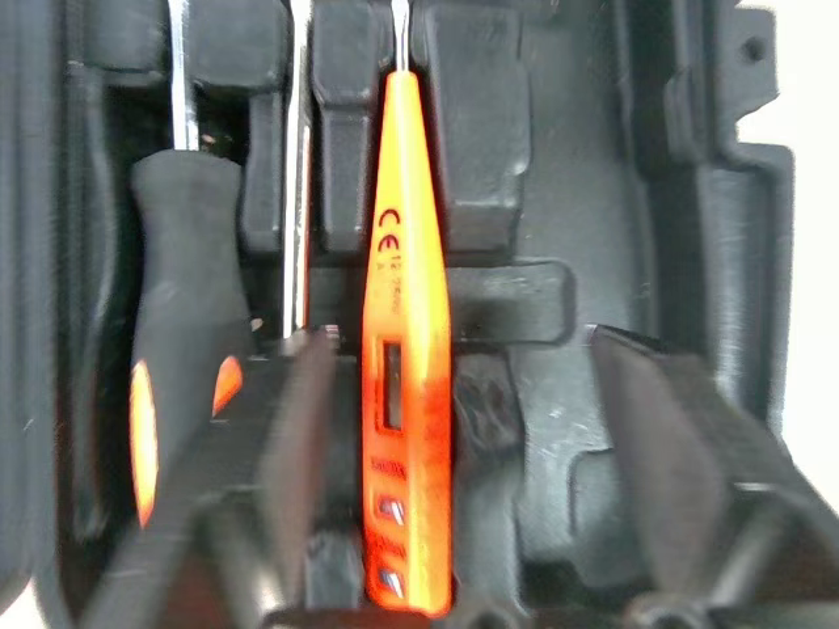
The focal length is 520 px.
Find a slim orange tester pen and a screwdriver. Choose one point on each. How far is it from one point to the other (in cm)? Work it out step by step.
Slim orange tester pen: at (408, 367), depth ≈ 9.6 cm
Screwdriver: at (184, 328), depth ≈ 9.4 cm
Difference in the image plane ≈ 4.1 cm
Depth difference = 9.6 − 9.4 = 0.2 cm
Distance = √(difference in the image plane² + depth difference²) = √(4.1² + 0.2²) = 4.1 cm
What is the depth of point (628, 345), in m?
0.090
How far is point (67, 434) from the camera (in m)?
0.091
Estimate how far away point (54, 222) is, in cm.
8.9
